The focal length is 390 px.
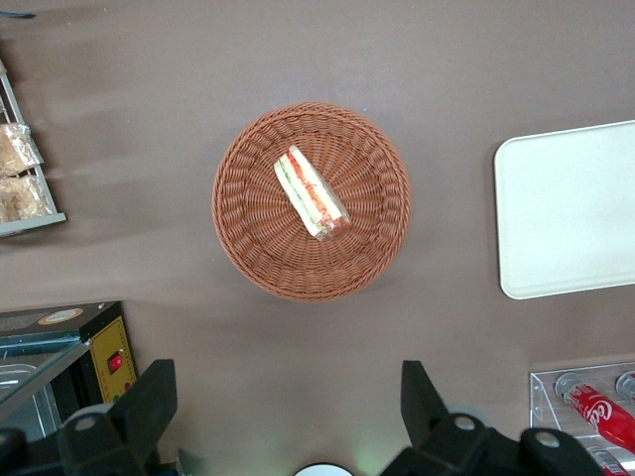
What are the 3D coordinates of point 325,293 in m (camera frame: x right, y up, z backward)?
(0.009, -0.077, -0.598)

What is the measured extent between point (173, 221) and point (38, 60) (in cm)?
30.5

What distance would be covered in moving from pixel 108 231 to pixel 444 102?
57.4 centimetres

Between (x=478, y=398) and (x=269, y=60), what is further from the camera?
(x=478, y=398)

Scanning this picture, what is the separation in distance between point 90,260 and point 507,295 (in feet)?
2.30

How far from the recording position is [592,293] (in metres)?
0.65

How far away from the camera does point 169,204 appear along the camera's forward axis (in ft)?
2.03

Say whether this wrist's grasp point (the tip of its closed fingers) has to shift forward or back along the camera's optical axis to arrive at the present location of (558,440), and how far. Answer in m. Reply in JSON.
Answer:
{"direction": "back", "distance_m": 0.070}

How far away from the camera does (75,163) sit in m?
0.61

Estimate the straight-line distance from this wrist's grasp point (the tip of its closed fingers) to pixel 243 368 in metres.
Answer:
0.56

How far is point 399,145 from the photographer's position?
23.59 inches

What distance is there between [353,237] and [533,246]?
298mm

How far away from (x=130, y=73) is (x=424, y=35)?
444 millimetres

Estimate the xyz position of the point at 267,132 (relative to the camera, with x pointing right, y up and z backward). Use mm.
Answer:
(-77, 161, -558)

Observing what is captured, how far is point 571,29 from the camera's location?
0.56 meters

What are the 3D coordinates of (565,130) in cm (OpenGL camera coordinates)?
(38.0, 17.5, -59.2)

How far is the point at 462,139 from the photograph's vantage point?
597 millimetres

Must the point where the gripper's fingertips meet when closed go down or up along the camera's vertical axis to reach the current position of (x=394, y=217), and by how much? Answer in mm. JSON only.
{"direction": "up", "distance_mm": 91}

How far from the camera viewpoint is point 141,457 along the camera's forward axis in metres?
0.12

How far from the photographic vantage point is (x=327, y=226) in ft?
1.63

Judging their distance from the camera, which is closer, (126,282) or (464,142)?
(464,142)

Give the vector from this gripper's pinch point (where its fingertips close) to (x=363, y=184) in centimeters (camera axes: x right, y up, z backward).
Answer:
(8.0, 14.3, -43.4)

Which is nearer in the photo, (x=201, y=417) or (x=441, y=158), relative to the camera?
(x=441, y=158)

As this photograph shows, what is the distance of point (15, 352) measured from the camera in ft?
1.77

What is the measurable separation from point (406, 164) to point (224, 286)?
1.175ft
